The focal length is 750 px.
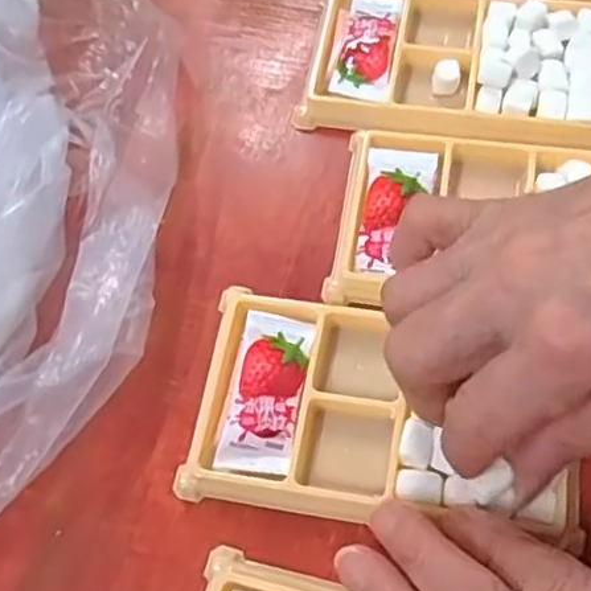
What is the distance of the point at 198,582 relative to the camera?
0.263 m

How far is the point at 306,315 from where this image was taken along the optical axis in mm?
289

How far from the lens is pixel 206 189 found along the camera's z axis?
1.055 ft

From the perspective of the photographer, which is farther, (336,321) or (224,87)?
(224,87)

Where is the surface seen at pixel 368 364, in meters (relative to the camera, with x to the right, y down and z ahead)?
(0.028, 0.026, 0.285)

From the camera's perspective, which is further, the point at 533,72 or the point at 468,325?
the point at 533,72

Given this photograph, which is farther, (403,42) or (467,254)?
(403,42)

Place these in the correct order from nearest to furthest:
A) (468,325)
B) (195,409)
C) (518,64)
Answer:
(468,325), (195,409), (518,64)

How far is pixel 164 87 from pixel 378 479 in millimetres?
196

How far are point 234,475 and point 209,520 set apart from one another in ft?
0.067

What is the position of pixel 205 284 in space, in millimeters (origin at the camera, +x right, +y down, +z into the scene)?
(-36, -4, 306)

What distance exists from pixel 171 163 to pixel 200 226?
0.093 ft

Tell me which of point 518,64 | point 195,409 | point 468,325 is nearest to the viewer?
point 468,325

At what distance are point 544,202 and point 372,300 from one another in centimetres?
9.3

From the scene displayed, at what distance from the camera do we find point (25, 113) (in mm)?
300

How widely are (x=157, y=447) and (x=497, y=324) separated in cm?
13.9

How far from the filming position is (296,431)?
270 mm

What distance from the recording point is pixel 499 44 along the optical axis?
32.3 cm

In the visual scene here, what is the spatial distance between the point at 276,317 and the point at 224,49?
0.144m

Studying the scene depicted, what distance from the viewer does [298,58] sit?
1.132 ft

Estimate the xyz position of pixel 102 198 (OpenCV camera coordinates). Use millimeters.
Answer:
(-75, -38, 296)

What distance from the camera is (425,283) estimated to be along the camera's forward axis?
22.5cm

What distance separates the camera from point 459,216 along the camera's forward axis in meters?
0.232
